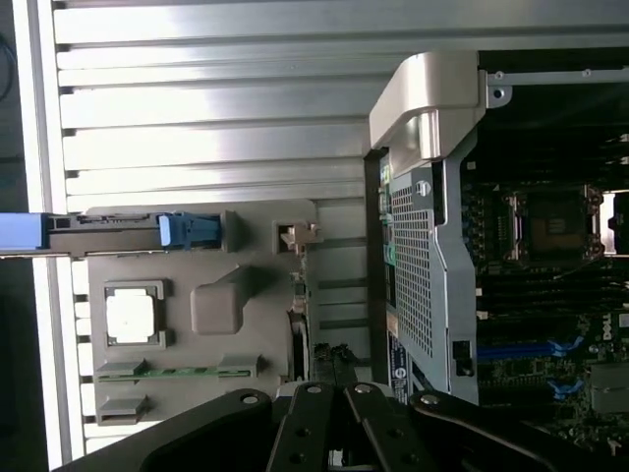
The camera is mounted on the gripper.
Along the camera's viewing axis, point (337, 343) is 15 in out.
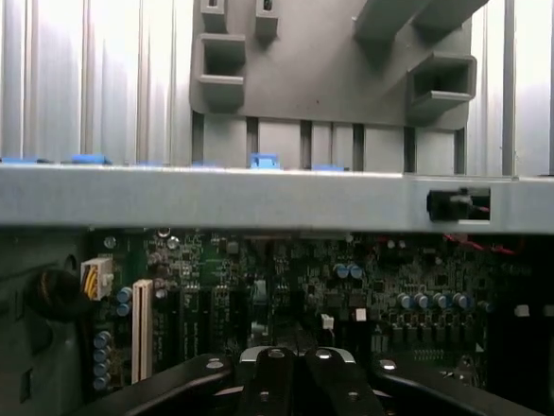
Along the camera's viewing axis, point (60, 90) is 10 in out.
